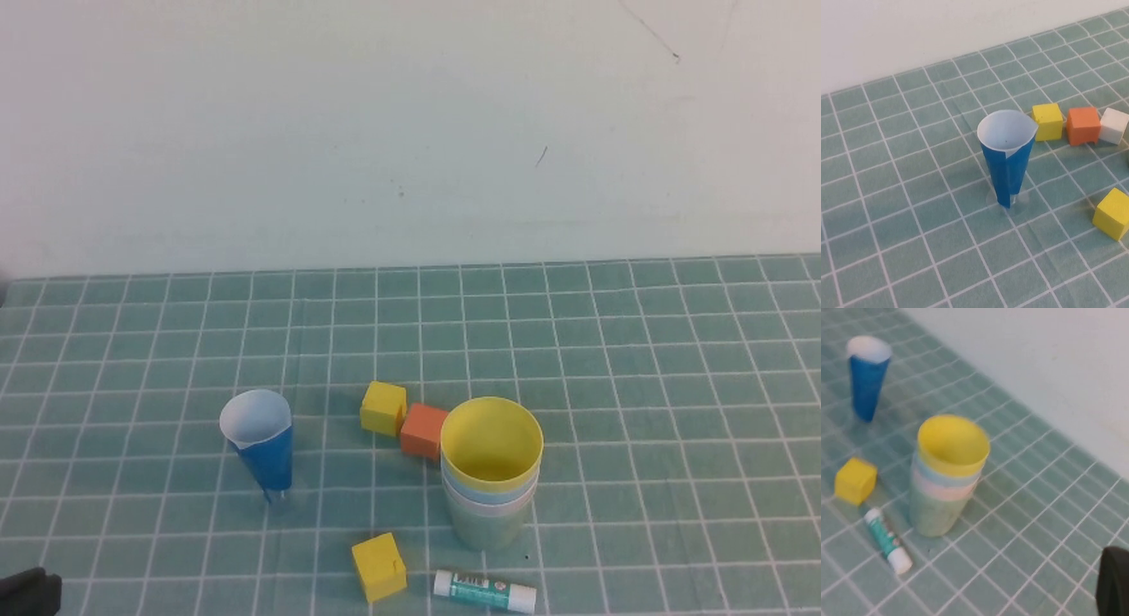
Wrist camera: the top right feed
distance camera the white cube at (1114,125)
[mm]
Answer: 504 mm
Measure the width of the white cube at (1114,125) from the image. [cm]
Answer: 3 cm
